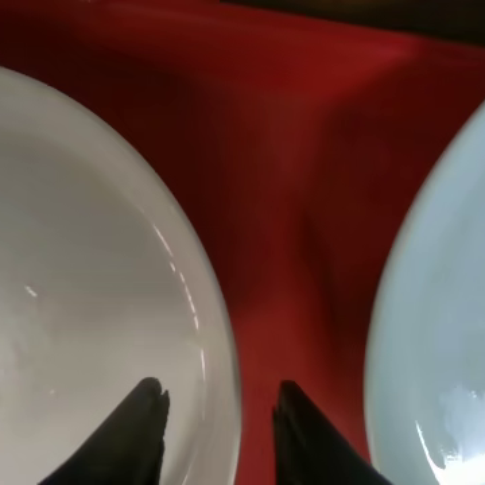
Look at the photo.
camera image wise should i go up or down to be aiming at the red tray at (301, 175)
Tell me briefly. Move the hand up.
How far must the end effector move forward until its tips are level with the red tray at (301, 175) (millimeters)? Tell me briefly. 52 millimeters more.
Is the red tray at (301, 175) sitting left or right of the fingertips? Tell me briefly. My answer: right.
